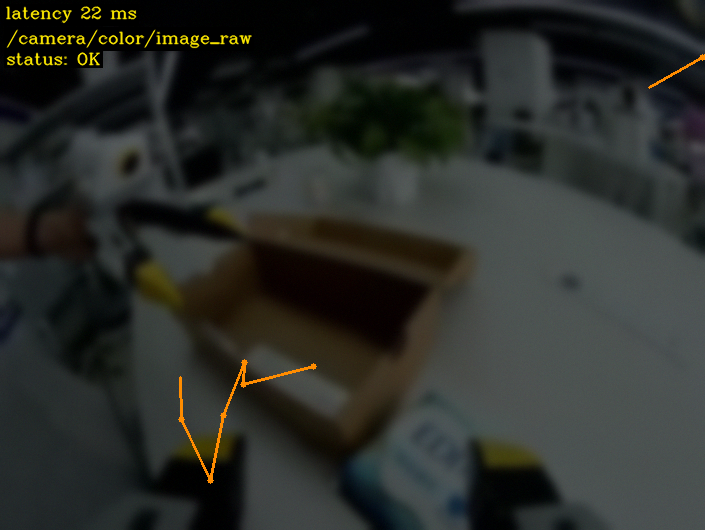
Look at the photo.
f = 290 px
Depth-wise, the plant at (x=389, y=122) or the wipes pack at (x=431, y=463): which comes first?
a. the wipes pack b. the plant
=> a
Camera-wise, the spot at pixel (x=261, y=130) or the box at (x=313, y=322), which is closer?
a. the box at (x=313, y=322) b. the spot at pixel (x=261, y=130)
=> a
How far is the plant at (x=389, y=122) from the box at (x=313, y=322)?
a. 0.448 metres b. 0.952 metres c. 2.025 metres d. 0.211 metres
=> a
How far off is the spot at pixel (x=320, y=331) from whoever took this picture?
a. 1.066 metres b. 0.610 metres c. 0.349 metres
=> c
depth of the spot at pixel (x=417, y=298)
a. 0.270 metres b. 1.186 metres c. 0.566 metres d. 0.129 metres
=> a
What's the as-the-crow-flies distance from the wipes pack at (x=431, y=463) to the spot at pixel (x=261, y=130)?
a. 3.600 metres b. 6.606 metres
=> b
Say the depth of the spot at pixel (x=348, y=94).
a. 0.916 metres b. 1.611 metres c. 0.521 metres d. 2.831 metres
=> c
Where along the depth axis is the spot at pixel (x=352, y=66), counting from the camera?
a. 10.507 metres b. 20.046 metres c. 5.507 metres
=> c
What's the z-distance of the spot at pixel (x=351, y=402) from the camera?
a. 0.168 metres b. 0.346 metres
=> a
